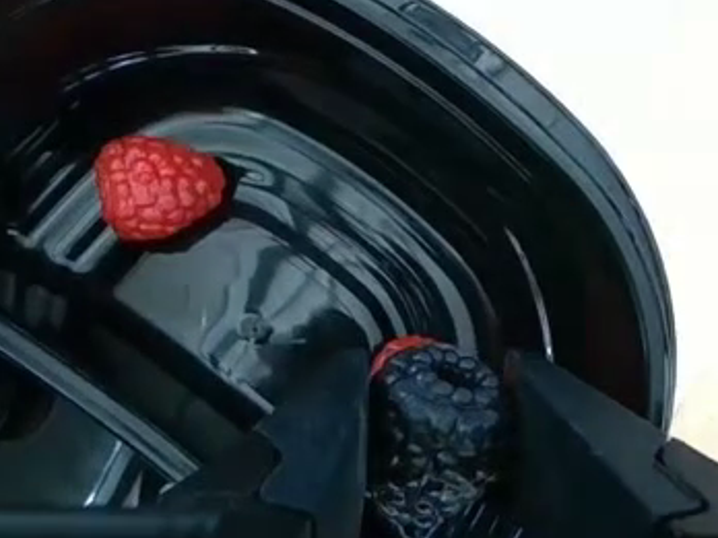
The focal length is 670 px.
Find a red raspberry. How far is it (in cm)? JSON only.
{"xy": [159, 180], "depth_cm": 13.9}
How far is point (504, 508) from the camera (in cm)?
10.0
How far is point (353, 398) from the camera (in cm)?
8.7
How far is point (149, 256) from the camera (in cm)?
14.8
